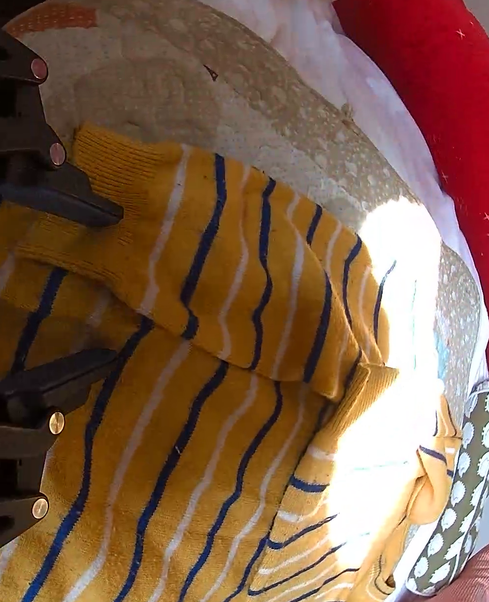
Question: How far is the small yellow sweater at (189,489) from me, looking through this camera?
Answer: 0.120 m.

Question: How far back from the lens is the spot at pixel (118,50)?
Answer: 0.117 m.

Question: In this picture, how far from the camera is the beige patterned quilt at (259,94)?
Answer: 0.188 m.

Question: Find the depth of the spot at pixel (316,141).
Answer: 0.222 m.

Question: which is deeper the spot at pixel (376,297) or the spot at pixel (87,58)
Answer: The spot at pixel (376,297).

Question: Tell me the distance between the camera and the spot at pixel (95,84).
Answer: 0.113 m.

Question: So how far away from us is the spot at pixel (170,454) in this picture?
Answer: 0.118 m.

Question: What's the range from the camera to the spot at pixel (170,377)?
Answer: 0.122 m.

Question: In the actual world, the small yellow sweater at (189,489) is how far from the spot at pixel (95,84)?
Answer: 0.206 m.

